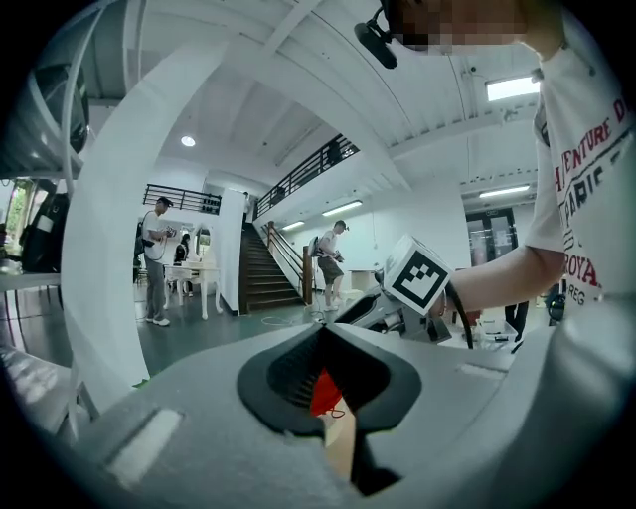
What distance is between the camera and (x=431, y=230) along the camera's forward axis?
2534 millimetres

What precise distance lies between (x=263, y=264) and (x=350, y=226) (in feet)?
7.994

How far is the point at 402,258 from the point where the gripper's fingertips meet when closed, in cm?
10.8

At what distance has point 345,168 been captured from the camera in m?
2.598

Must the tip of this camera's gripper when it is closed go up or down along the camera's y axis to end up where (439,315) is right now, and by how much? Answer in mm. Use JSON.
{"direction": "down", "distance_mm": 46}

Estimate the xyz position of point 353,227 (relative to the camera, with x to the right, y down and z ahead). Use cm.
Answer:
(84.7, -60.5, 377.7)

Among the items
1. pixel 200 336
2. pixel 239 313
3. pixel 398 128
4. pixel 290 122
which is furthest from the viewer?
pixel 290 122

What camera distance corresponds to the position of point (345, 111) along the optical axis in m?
1.212

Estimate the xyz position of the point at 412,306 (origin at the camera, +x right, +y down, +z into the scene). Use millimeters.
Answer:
(107, 65, 152)

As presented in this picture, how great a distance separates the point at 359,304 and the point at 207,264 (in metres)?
2.603

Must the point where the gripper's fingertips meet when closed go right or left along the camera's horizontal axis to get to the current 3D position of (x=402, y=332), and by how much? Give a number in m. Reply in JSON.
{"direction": "right", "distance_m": 0.111}

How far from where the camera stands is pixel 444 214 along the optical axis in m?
2.369

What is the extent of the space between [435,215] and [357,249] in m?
1.907

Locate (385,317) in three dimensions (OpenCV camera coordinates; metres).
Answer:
(0.084, 0.087, 0.177)

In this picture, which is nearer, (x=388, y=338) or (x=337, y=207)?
(x=388, y=338)

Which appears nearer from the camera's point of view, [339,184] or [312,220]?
[339,184]

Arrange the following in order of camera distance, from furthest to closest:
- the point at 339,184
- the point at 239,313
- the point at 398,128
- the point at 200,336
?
the point at 339,184 > the point at 239,313 > the point at 398,128 > the point at 200,336

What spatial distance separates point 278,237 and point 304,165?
2180 mm

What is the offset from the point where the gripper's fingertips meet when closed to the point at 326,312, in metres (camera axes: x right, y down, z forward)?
(0.100, 1.036, 2.407)

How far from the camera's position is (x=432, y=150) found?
1.813 metres

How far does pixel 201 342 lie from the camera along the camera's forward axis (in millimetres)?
1220

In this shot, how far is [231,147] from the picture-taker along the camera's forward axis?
4203mm

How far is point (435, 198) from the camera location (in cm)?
247.6

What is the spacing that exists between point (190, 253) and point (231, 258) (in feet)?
2.699

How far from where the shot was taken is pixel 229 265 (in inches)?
96.32

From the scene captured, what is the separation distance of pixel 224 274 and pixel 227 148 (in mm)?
4504

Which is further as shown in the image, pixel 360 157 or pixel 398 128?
pixel 360 157
